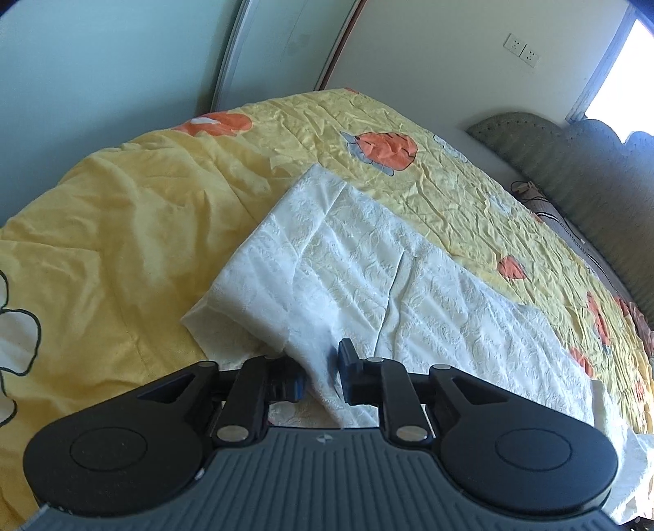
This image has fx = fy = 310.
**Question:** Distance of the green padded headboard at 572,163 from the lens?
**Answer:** Maybe 1.020 metres.

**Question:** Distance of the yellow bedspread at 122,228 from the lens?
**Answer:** Maybe 0.160 metres.

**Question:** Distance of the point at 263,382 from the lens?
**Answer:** Maybe 0.084 metres.

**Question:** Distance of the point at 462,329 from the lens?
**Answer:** Maybe 0.224 metres.

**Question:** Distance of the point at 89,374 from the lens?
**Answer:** Maybe 0.111 metres.

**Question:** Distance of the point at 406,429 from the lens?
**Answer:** Maybe 0.062 metres.

